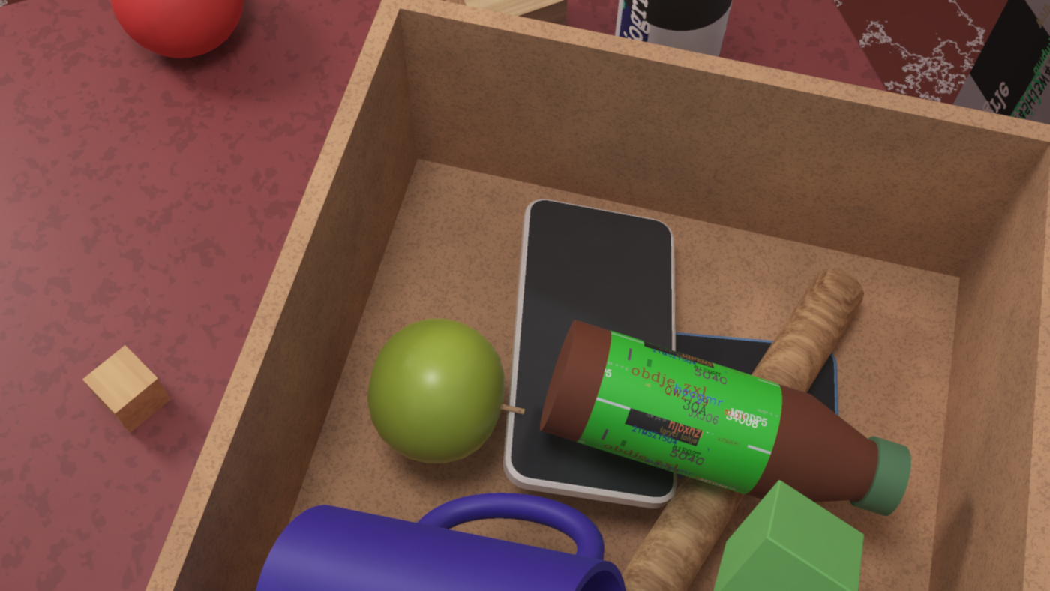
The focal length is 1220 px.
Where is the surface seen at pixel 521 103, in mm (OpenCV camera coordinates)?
(-2, -90, 575)

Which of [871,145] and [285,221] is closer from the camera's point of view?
[871,145]

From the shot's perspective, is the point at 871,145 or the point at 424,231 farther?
the point at 424,231

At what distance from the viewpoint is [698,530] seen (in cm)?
49.7

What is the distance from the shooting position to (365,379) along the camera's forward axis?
0.582 metres

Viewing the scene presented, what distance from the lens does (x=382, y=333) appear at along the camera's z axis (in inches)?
23.36

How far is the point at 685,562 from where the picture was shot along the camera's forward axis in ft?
1.606

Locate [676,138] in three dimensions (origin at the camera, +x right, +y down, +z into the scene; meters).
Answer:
(0.070, -0.073, 0.569)

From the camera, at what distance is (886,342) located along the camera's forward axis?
0.594m

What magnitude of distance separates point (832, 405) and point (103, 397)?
1.095ft

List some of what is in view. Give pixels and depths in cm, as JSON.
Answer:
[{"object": "mug", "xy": [437, 553], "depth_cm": 40.4}, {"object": "phone", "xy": [601, 291], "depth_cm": 56.8}]

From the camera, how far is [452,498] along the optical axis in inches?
21.84

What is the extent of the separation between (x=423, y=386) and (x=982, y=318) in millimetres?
255

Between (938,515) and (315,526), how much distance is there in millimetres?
287

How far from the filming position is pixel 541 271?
0.567 metres

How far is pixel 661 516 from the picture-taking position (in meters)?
0.507

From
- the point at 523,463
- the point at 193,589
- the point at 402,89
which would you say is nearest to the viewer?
the point at 193,589

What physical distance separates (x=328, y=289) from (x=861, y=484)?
235mm
